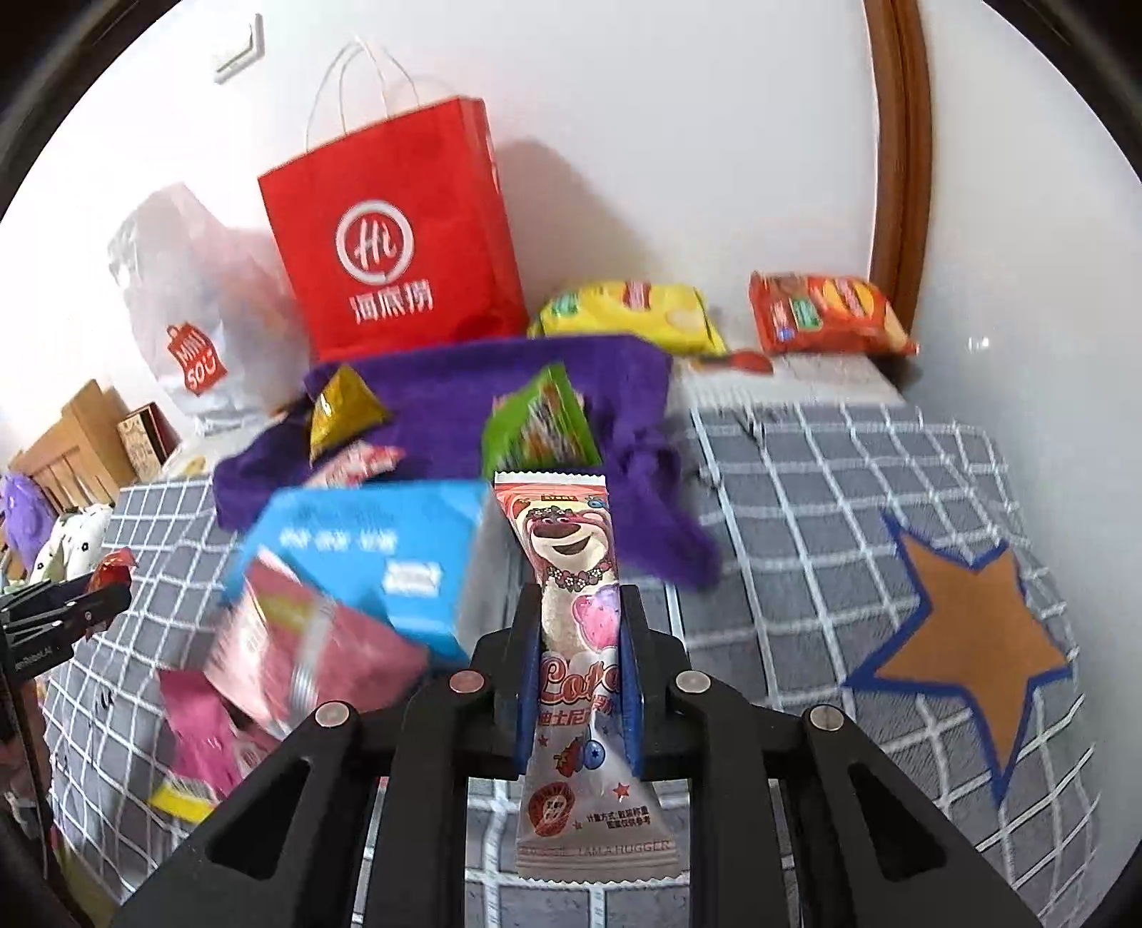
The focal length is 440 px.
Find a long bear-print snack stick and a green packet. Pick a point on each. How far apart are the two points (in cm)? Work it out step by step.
Long bear-print snack stick: pixel (572, 614), depth ≈ 10.2 cm
Green packet: pixel (539, 422), depth ≈ 26.2 cm
Gap in the image plane ≈ 7.3 cm
Depth gap = 26.2 - 10.2 = 16.0 cm
Straight-line distance = √(gap in the image plane² + depth gap²) = √(7.3² + 16.0²) = 17.6 cm
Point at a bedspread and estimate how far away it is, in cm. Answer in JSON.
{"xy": [821, 515], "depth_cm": 24.6}
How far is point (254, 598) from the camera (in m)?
0.13
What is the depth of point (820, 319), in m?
0.39
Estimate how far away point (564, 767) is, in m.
0.08
